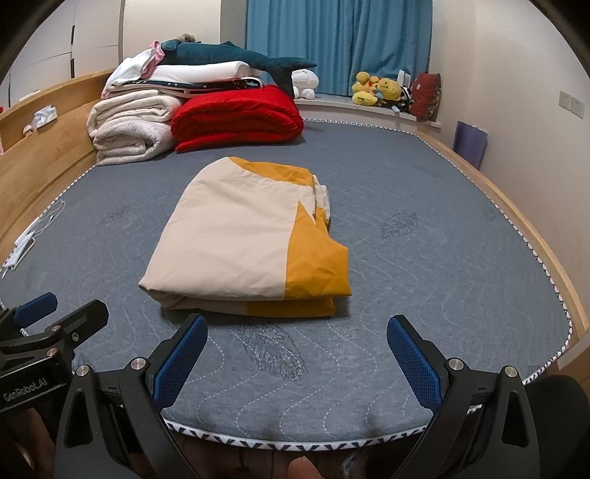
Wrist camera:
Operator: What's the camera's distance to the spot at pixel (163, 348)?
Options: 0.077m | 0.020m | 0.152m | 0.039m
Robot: 0.077m
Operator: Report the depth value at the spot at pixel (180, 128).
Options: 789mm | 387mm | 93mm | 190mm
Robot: 789mm
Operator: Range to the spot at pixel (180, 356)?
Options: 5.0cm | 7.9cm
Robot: 7.9cm
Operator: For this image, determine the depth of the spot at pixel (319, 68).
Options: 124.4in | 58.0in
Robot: 58.0in
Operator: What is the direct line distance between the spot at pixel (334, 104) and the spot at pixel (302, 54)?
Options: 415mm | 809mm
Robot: 809mm
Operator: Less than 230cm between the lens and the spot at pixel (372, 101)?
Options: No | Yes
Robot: Yes
